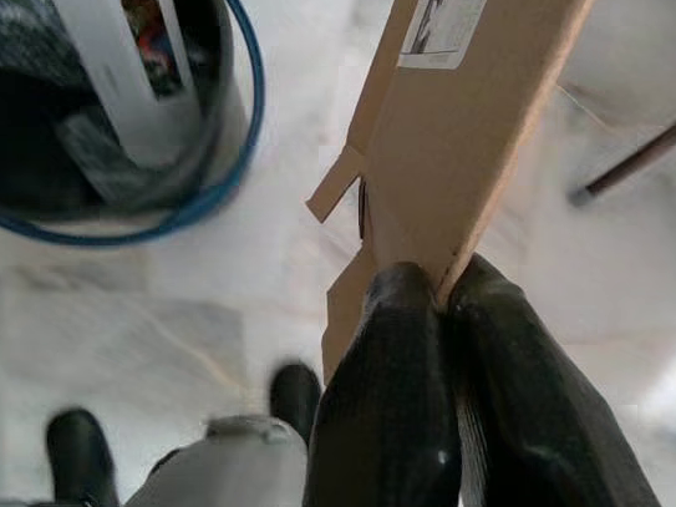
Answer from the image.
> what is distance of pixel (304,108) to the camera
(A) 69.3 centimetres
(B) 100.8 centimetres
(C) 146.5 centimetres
A
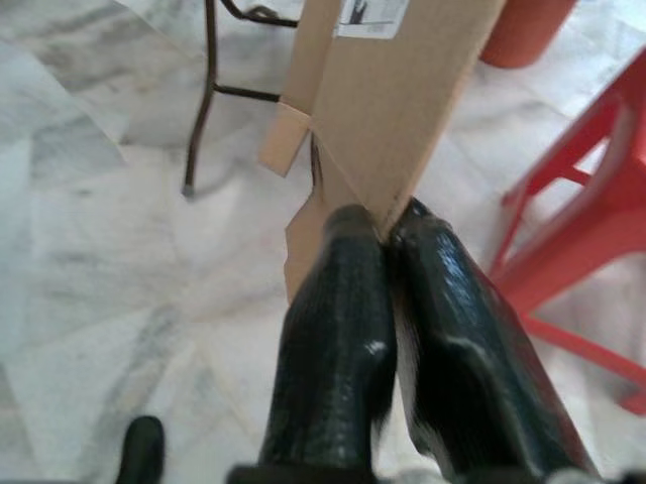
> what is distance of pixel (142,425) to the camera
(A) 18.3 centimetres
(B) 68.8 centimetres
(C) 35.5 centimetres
B
